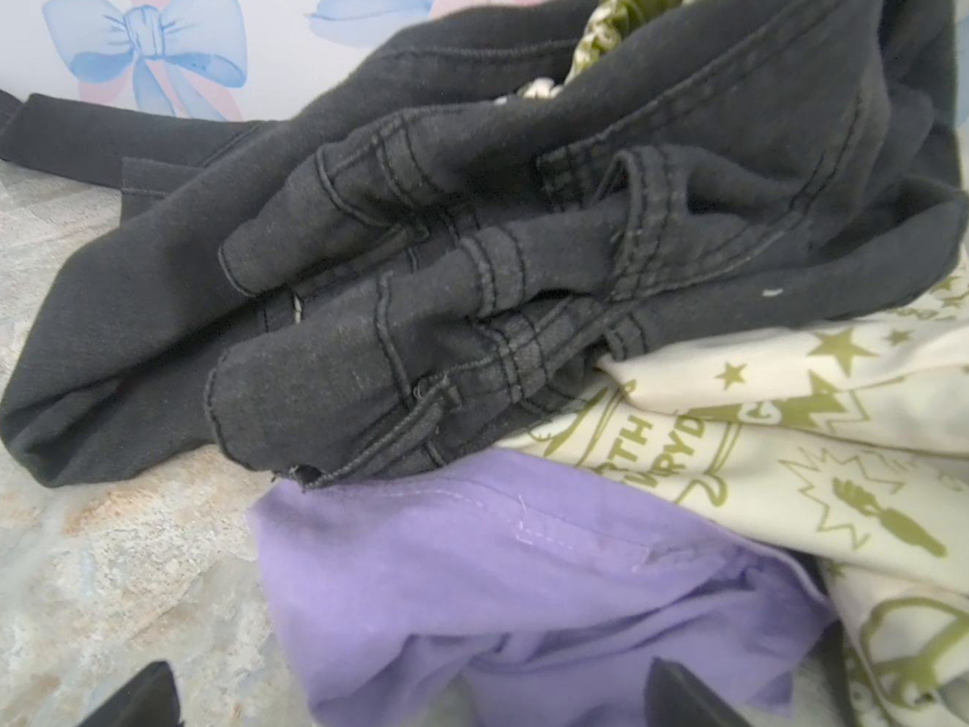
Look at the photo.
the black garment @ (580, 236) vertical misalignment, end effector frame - up: 6.9 cm
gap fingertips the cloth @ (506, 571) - 4.2 cm
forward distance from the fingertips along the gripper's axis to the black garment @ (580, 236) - 6.3 cm
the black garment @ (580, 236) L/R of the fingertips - right
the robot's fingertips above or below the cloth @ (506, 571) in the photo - below
